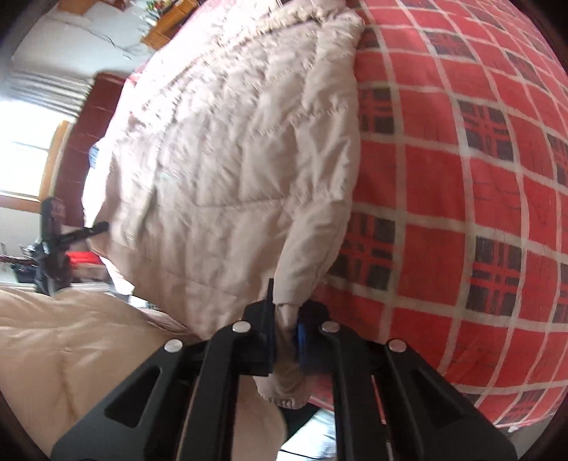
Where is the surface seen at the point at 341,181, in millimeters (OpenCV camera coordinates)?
(32, -28, 112)

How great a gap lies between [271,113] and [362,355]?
165 millimetres

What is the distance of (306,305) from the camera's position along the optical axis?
100 mm

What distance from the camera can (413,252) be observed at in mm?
105

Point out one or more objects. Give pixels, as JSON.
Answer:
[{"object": "blanket", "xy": [462, 212]}, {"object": "window", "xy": [25, 159]}]

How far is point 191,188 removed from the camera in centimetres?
18.8

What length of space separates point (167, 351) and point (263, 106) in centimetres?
17.6

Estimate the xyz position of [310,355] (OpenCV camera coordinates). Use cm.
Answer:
(1.1, 4.8, 7.4)

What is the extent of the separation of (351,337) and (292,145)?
0.396 ft

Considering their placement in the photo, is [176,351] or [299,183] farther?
[299,183]

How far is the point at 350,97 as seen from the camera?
0.118 m

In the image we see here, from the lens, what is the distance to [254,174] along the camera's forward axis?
0.153m

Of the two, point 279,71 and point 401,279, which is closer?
point 401,279

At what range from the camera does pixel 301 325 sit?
0.085m

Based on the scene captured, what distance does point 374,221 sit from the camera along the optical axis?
0.118 metres

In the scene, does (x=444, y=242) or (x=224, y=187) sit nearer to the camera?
(x=444, y=242)

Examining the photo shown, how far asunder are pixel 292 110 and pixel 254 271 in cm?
12.0

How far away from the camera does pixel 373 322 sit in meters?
0.112
